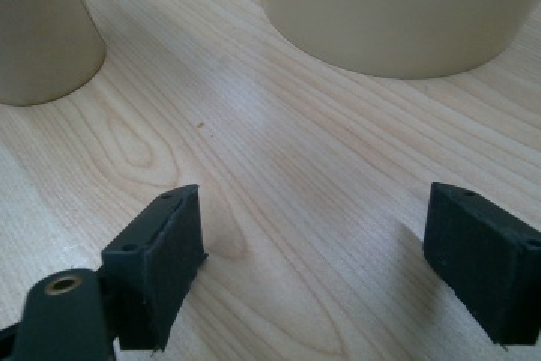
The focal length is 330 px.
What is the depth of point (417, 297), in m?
0.097
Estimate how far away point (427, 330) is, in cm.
9.3
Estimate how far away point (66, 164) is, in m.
0.120
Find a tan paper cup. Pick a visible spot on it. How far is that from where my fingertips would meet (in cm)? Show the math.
Where the fingertips would meet: at (312, 199), depth ≈ 11.2 cm
Tan paper cup: at (385, 38), depth ≈ 12.7 cm
Ahead = object depth − fingertip depth = 12.7 − 11.2 = 1.5 cm
Right of the fingertips ≈ 3.0 cm
Down from the fingertips ≈ -6.2 cm
Distance = √(ahead² + right² + down²) = √(1.5² + 3.0² + (-6.2)²) = 7.0 cm
